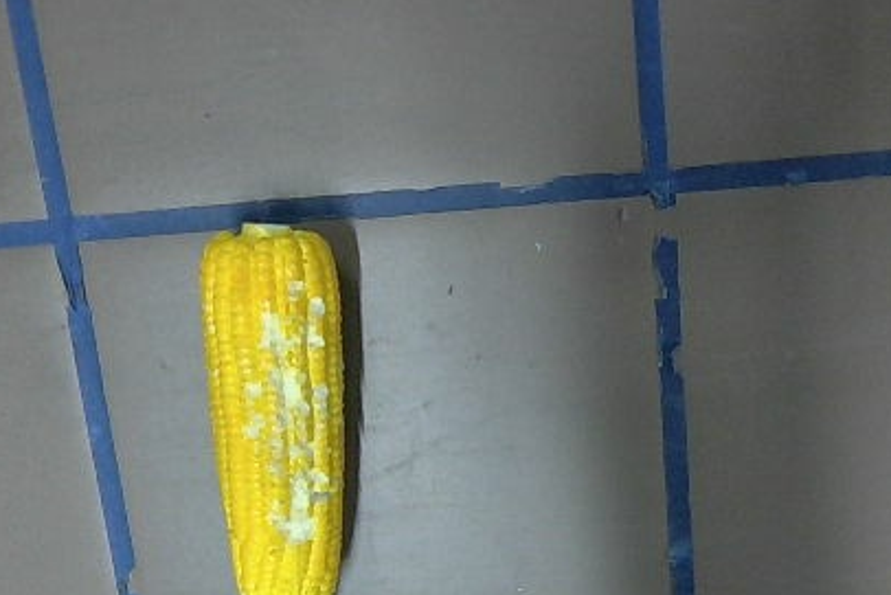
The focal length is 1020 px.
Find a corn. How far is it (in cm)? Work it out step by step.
Location: (273, 347)
Edge pixels: (217, 453), (341, 443)
Span in pixels = √((341 − 217)² + (453 − 443)²) = 124 px
True span ≈ 4.7 cm
Depth = focal length × true span / span in pixels = 1020 × 4.7 / 124 = 38.7 cm
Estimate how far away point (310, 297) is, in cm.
37.7
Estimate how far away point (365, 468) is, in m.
0.43
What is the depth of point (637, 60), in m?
0.39
